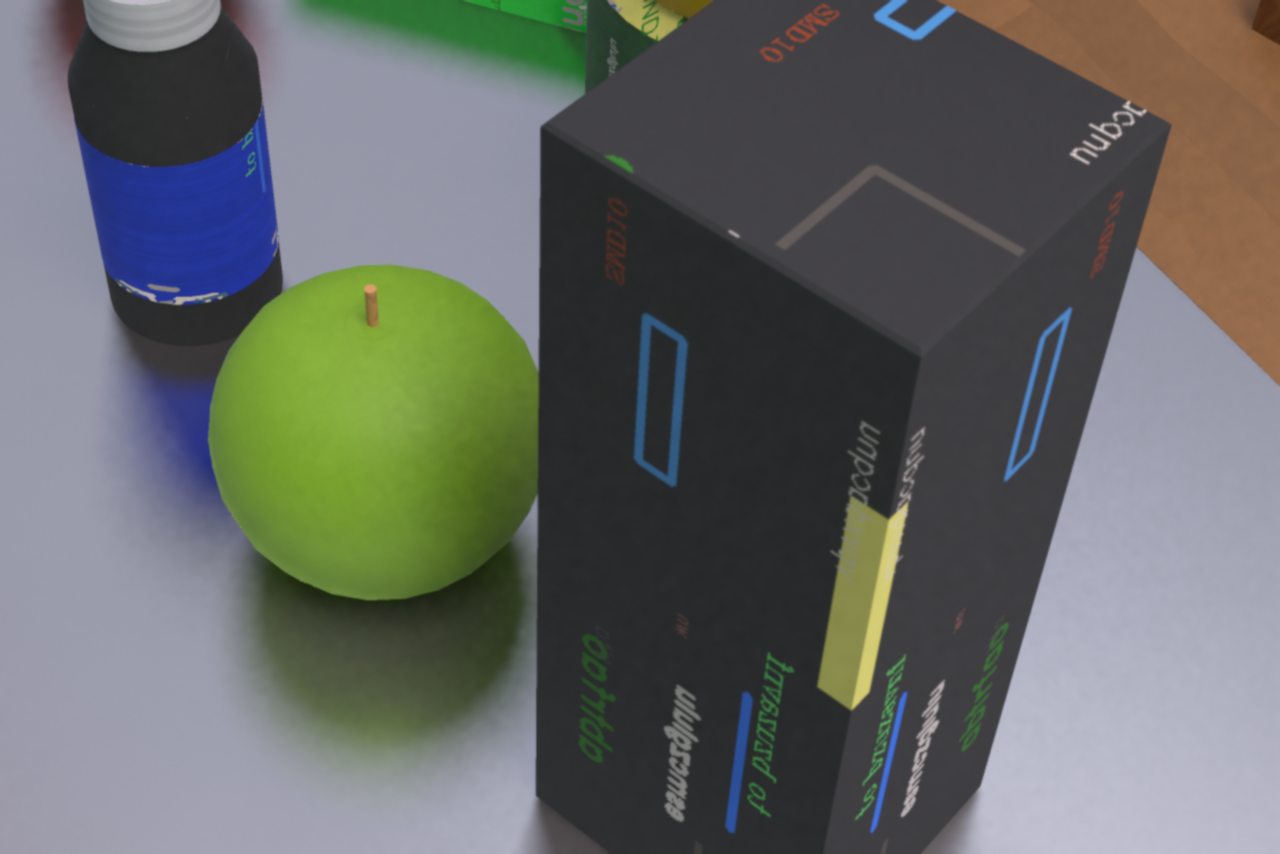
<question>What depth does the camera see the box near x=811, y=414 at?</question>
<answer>32.6cm.</answer>
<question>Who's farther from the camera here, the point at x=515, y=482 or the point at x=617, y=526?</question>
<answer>The point at x=515, y=482.</answer>
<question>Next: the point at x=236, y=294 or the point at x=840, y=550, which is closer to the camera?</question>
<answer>The point at x=840, y=550.</answer>
